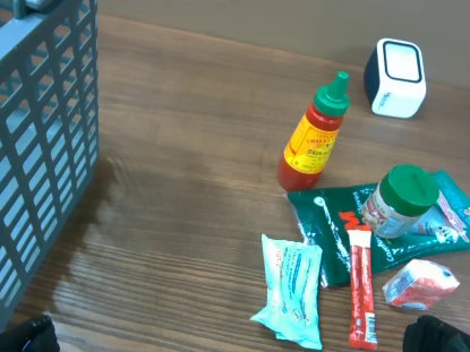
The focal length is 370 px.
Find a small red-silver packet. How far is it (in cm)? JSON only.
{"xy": [423, 283], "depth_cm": 39.8}
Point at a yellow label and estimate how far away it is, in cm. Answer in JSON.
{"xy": [307, 152], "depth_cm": 46.8}
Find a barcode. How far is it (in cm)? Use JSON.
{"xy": [369, 316], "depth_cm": 42.4}
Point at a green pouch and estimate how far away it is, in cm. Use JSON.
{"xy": [453, 230], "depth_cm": 51.9}
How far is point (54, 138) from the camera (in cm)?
32.1
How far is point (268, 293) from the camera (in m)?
0.392
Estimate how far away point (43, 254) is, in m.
0.386
